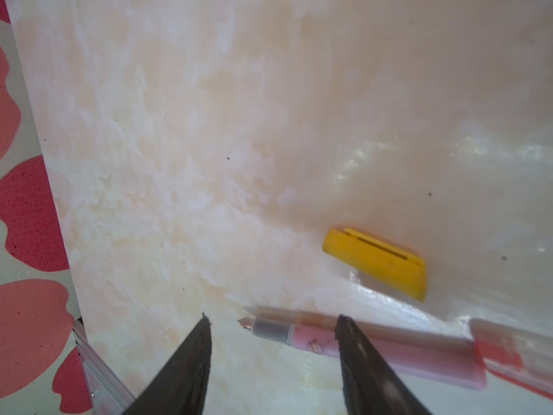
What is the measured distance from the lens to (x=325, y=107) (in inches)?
3.85

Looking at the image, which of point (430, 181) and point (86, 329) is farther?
point (86, 329)

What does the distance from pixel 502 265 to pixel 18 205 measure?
19.99 inches

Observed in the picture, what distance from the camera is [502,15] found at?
6.6 centimetres

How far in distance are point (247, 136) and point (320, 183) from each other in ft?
0.152

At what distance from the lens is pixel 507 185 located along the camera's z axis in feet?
0.248

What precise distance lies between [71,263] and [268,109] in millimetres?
386

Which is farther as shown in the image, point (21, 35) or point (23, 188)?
point (23, 188)

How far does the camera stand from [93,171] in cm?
22.6

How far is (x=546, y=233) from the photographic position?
0.074 metres

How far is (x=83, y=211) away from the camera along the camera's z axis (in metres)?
0.266

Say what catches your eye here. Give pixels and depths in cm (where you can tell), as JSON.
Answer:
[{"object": "pink pen", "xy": [387, 353]}, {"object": "yellow pen cap", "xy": [375, 264], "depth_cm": 9.6}]

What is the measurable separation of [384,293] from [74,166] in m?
0.313

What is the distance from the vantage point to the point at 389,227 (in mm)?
98

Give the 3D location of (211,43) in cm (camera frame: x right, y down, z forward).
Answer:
(-3.4, -8.1, 11.8)

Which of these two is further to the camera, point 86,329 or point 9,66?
point 86,329

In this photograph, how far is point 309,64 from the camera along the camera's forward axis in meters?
0.096

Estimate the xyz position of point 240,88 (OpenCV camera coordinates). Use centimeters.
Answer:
(-1.9, -5.7, 11.7)
